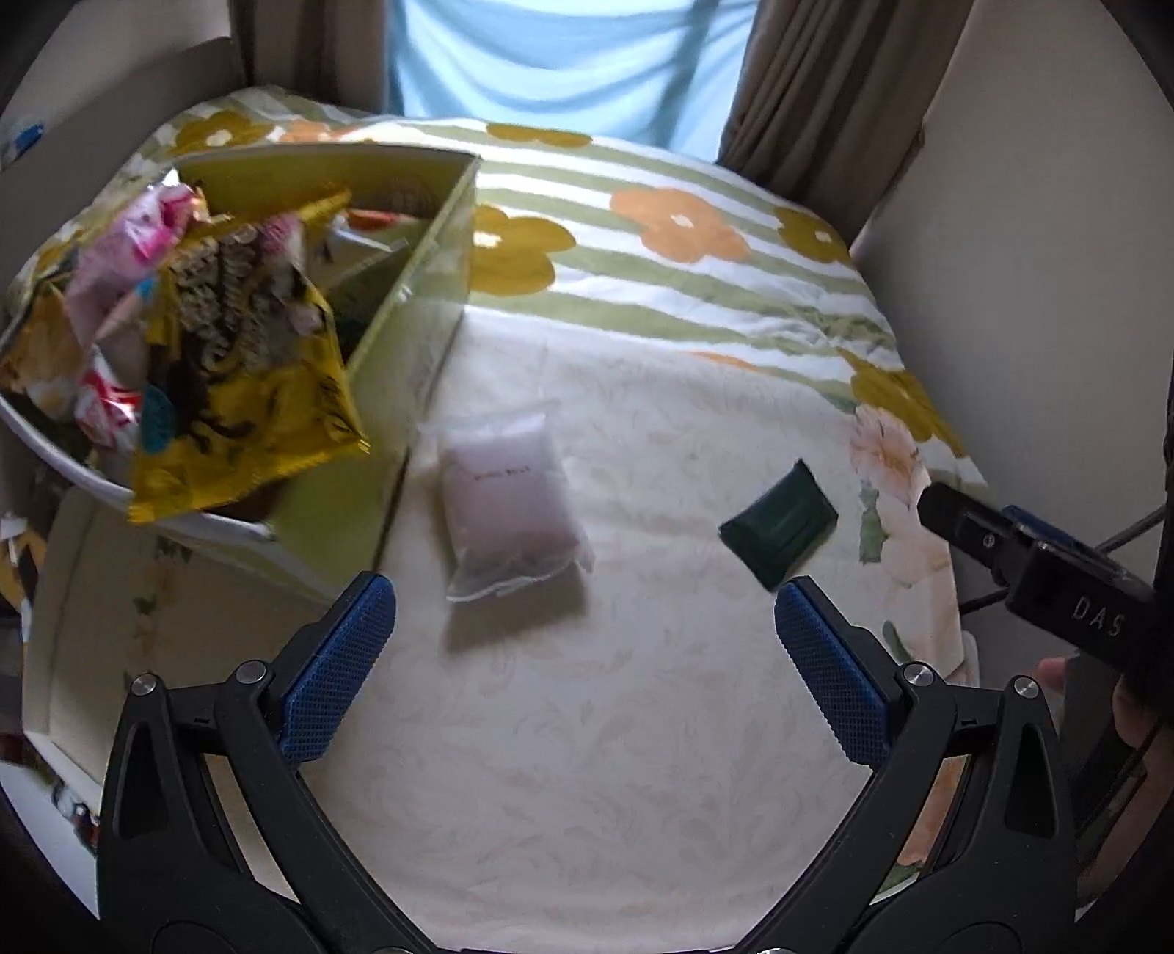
- Set the gripper width for the pale translucent packet at [510, 503]: how wide is it?
- 65 mm
- Give me the range from the camera to the dark green packet at [778, 524].
- 278 mm
- Which of the yellow snack bag and the yellow-green box is at the front, depth-wise?
- the yellow snack bag
